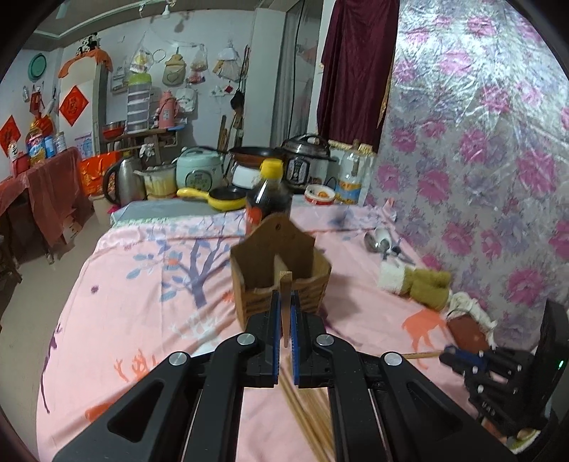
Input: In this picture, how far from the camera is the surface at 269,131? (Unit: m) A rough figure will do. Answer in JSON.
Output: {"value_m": 2.12}
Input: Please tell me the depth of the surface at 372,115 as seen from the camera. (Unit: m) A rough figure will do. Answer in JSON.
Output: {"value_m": 0.67}
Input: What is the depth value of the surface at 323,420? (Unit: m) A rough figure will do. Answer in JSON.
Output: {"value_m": 0.23}
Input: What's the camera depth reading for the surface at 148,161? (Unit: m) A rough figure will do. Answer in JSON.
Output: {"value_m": 1.62}
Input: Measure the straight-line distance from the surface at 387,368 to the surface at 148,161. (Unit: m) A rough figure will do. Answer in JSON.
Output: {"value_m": 2.17}
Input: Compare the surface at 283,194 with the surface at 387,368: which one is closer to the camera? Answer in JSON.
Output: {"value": "surface at 387,368"}
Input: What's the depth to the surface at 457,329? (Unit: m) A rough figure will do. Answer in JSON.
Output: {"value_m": 0.34}
